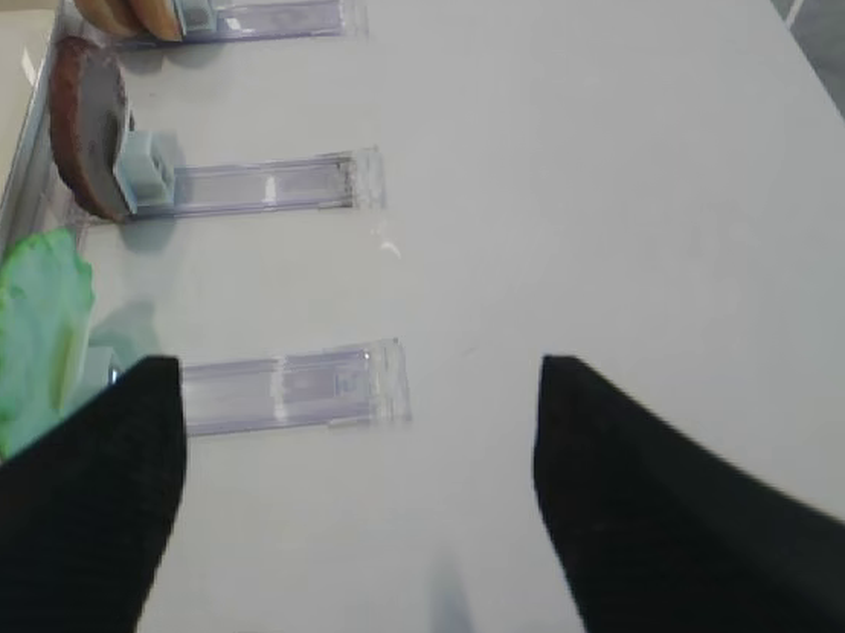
Operator check: the lettuce at pixel (29, 343) left or right of TCP? Answer: left
Would the hand remain short of the lettuce at pixel (29, 343) following a 10 centimetres forward move along its axis? True or false? Answer: True
